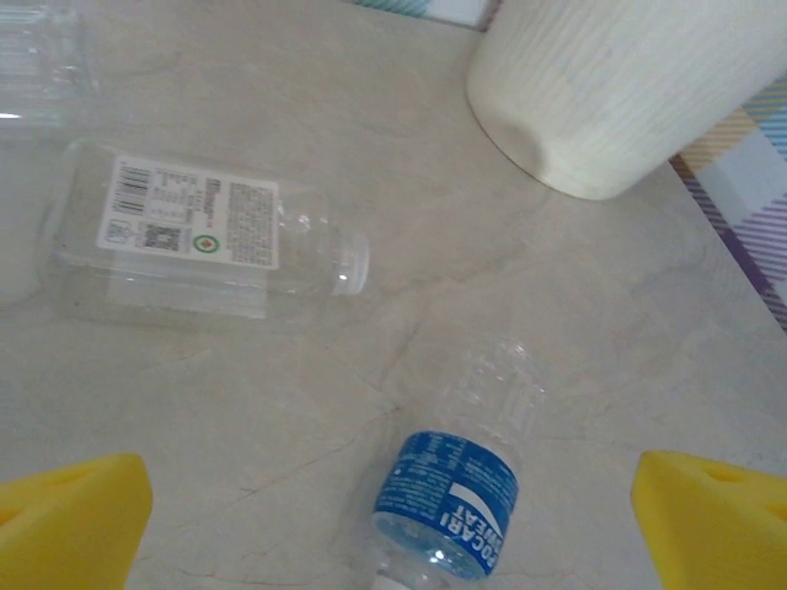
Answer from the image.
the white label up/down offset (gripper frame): 0.5 cm up
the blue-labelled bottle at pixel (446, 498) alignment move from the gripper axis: 2.6 cm to the right, then 10.3 cm down
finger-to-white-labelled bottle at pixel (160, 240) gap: 18.9 cm
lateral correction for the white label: 11.3 cm to the left
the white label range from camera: 24.4 cm
